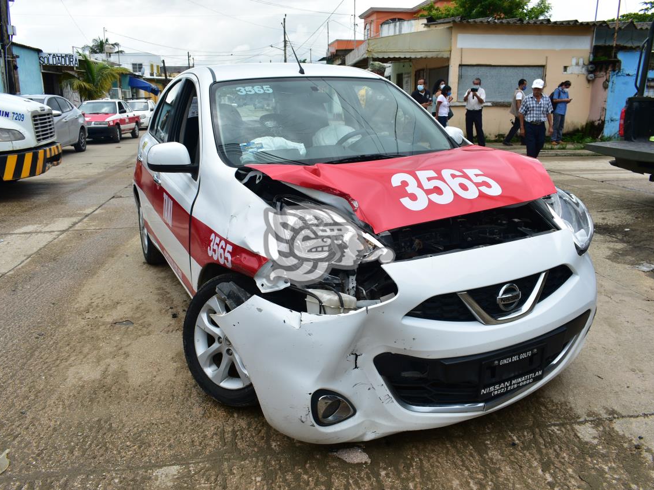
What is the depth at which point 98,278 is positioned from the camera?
4.89 m

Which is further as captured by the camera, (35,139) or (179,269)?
(35,139)

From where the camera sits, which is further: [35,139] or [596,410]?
[35,139]

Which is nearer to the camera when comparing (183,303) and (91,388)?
(91,388)

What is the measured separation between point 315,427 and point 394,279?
2.23ft

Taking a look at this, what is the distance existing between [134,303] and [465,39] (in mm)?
14721

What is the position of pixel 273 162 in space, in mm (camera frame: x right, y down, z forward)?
(-297, -461, 3001)

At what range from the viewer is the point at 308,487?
7.38 ft

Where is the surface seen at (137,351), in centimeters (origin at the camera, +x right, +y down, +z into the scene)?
(-122, 68, 348)

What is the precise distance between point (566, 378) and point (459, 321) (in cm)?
126

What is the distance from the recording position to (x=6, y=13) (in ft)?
58.8

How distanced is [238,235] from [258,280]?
279 mm

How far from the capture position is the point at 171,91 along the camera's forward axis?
4.24 metres

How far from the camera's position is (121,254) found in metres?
5.63

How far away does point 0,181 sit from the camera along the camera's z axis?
32.4 ft

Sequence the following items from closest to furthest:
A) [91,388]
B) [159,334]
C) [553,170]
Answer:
[91,388], [159,334], [553,170]

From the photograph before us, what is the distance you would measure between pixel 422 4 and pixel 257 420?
2270 inches

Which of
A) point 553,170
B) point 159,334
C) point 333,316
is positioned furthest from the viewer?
point 553,170

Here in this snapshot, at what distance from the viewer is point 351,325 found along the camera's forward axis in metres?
2.05

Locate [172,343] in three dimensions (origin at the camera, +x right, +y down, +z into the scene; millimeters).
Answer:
(-1017, 650, 3561)

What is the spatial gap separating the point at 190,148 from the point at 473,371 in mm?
2253

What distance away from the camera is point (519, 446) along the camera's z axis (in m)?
2.47

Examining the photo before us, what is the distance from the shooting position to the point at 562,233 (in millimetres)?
2526
